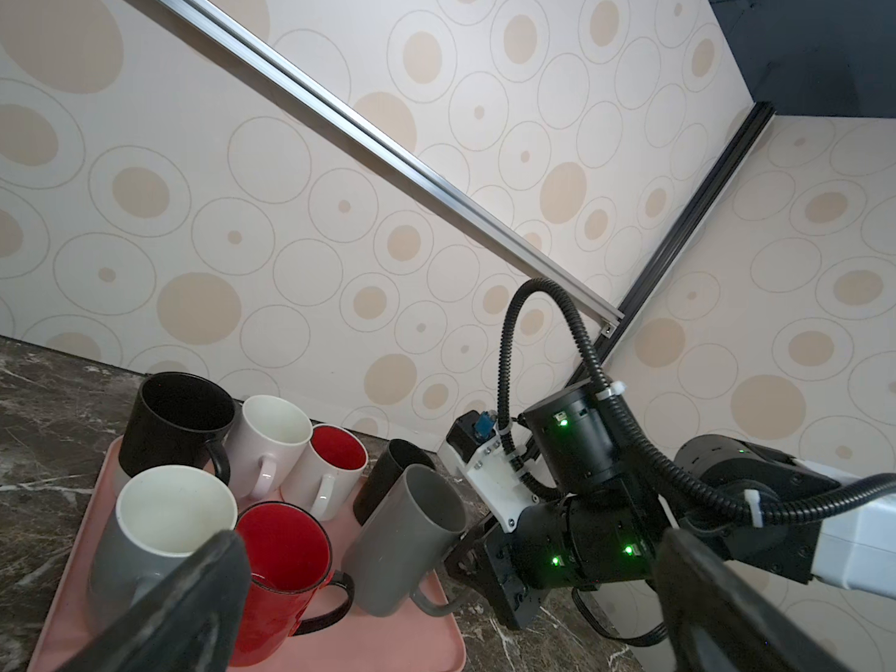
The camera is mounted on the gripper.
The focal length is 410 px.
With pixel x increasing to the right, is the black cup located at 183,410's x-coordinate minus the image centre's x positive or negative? negative
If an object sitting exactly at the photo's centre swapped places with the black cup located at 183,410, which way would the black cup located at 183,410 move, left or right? right
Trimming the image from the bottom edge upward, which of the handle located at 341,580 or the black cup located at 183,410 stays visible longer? the black cup
